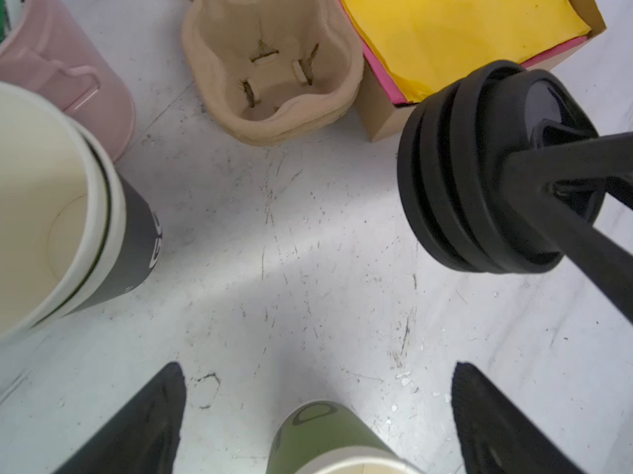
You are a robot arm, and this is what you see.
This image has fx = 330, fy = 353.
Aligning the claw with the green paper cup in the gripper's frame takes 0.2 centimeters to the right and 6.1 centimeters down.
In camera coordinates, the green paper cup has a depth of 13.4 centimeters.
